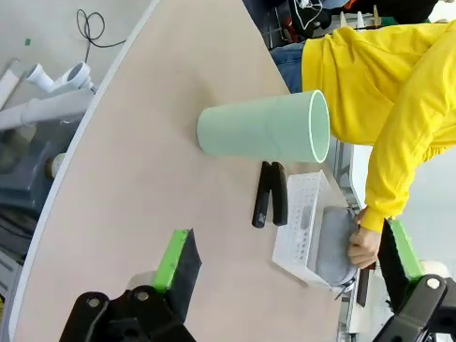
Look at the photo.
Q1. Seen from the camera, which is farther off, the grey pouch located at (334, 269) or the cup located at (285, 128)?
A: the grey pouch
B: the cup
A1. A

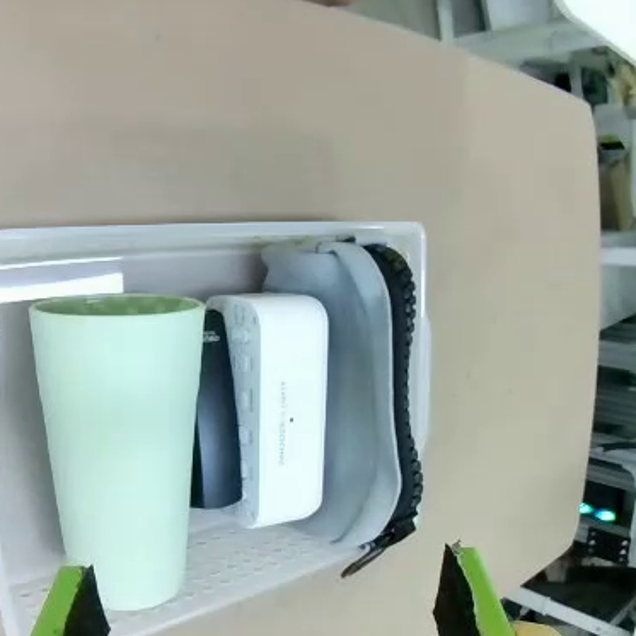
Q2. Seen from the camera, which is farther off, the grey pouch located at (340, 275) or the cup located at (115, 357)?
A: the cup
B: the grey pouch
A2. B

